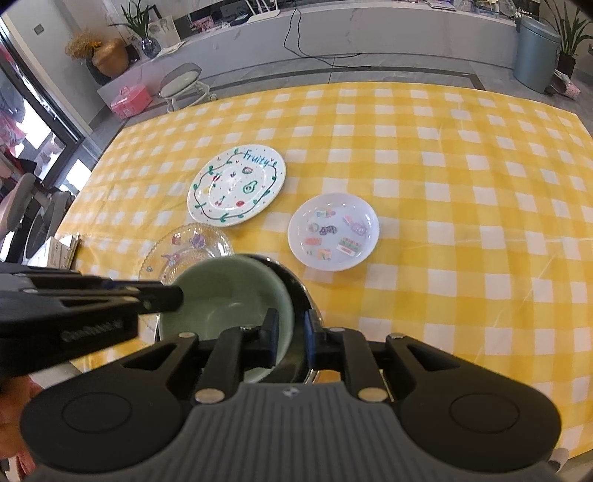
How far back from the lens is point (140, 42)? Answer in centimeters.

144.6cm.

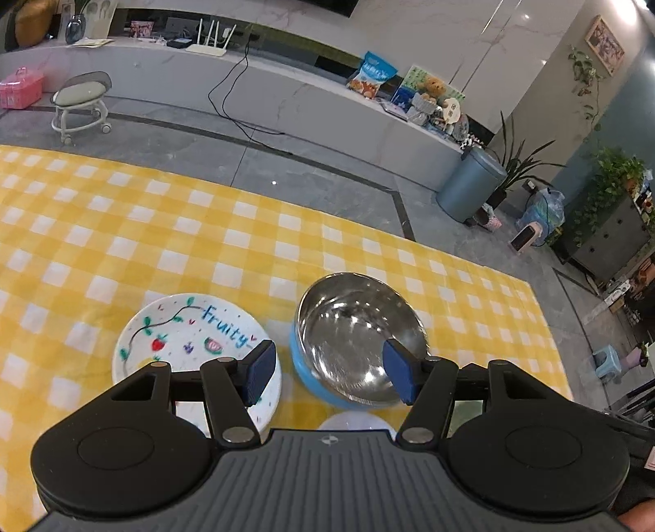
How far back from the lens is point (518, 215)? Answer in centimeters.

213.2cm.

